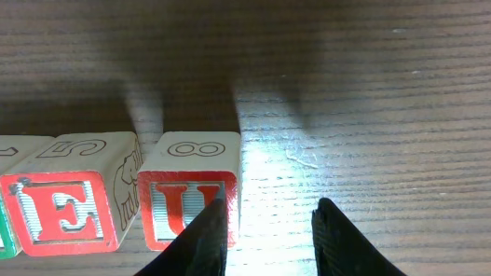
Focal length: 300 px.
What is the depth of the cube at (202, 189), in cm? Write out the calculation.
Actual span ≈ 3.1 cm
Endpoints: (140, 191), (240, 189)
Apparent span = √((240 - 140)² + (191 - 189)²) = 100 px
Depth = focal length × actual span / apparent span = 300 × 3.1 / 100 = 9.3 cm
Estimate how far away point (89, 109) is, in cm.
11.3
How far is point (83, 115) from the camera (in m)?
0.113
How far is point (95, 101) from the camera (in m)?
0.112
